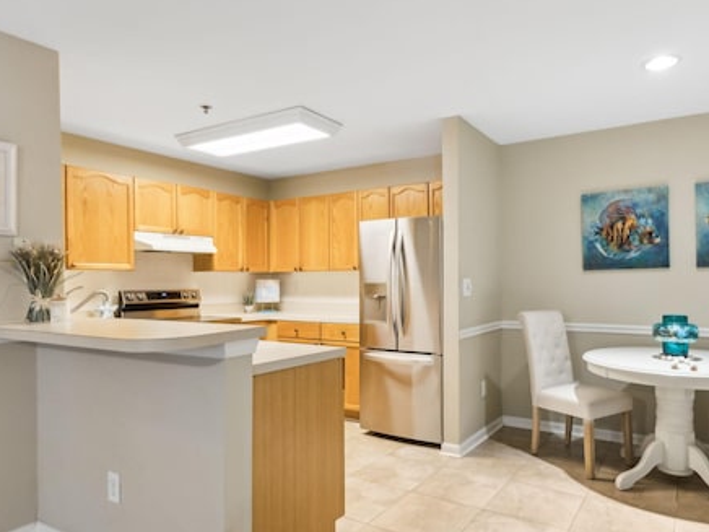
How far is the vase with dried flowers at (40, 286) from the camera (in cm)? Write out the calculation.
Endpoints: (36, 243), (36, 323)
Real size: about 36.2 cm
Size in the image = 323 - 243 = 80 px
Focal length: about 500 px
Depth = focal length * real size / size in the image = 500 * 36.2 / 80 = 226.2 cm
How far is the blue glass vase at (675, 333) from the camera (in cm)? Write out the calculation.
Endpoints: (652, 334), (698, 334)
Real size: about 28.5 cm
Size in the image = 698 - 652 = 46 px
Depth = focal length * real size / size in the image = 500 * 28.5 / 46 = 309.8 cm
